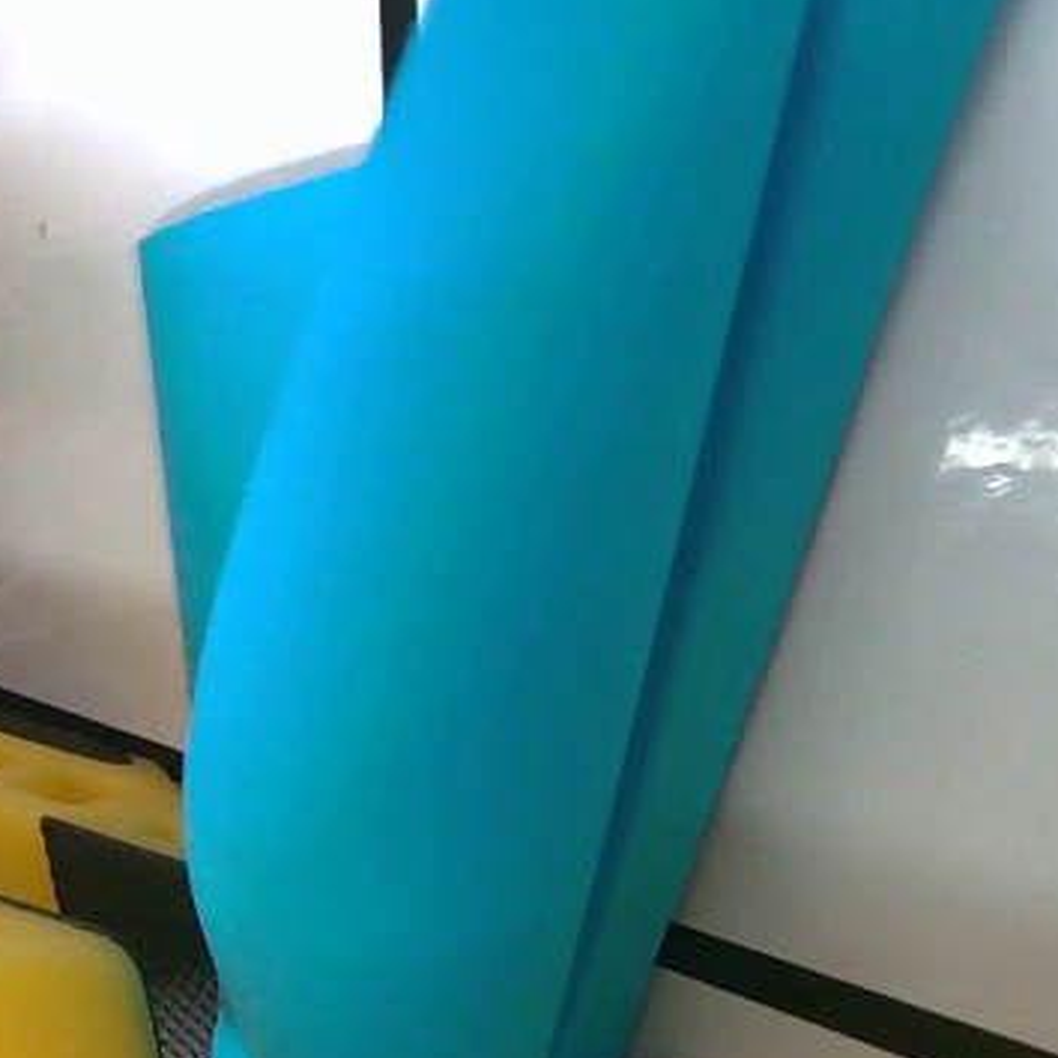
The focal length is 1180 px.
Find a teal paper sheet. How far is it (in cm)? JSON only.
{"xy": [458, 521], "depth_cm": 6.2}
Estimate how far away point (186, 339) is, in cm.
10.7
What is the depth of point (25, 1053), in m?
0.084
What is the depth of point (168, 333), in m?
0.111
